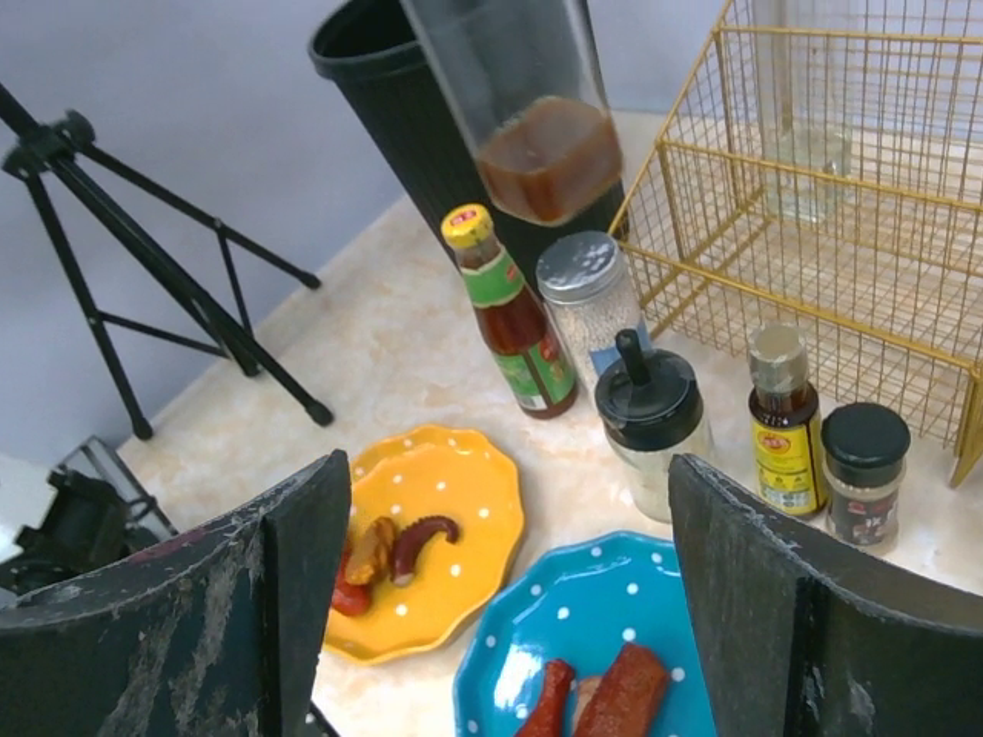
<question>To end up at the blue plate at [595, 598], should the yellow plate at [432, 472] be nudged left or right?</question>
<answer>right</answer>
<question>Quick one: is the gripper right or left of the silver-lidded jar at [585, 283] in the frame?</question>
<answer>left</answer>
<question>What 3D move in camera directions (left/right, up/down, forward/back) takes the sauce bottle at [518, 333] to the position of the yellow plate at [432, 472]? Measure in mm. No need to be exact. Positive means right and down and forward.</question>
<answer>-71, +110, +61</answer>
<question>Toward the yellow plate at [432, 472] in the image: is the silver-lidded jar moved up or down?</question>
<answer>down</answer>
